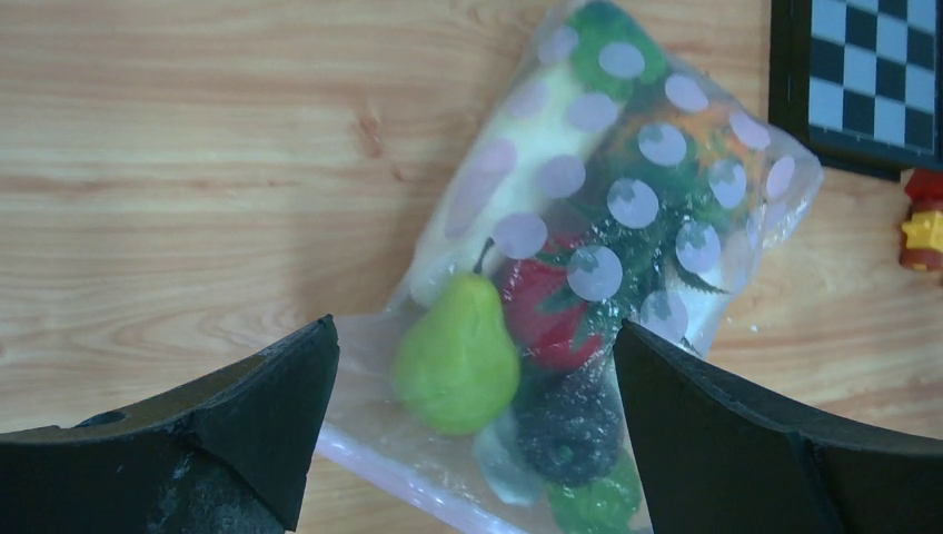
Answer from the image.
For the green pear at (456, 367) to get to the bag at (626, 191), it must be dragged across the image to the right.
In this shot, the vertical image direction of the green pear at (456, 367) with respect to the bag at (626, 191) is down.
